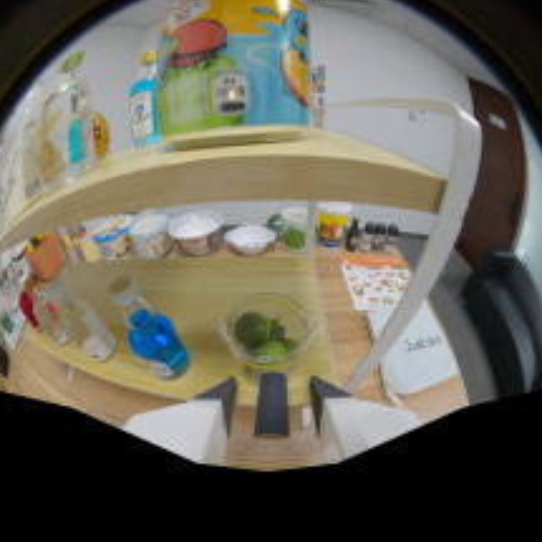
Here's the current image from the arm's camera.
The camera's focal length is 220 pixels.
- What's the distance to the white pouch seen at (422, 356) from the camera position?
- 0.309 m.
- Please tell me the depth of the patterned mat seen at (379, 286) as seen from the camera.
- 0.482 m.
- What's the z-distance of the blue bottle seen at (157, 344) from the camera?
- 0.134 m.
- distance from camera to the surface at (94, 371)?
- 0.152 m.
- is the surface at (258, 124) more distant from the lens than the surface at (311, 278)
(Y/N)
- N.
- how far between the blue bottle seen at (157, 344) and the patterned mat seen at (379, 286)
- 0.485 m.
- Which one is more in the foreground, the surface at (386, 190) or the surface at (379, 263)?
- The surface at (386, 190).
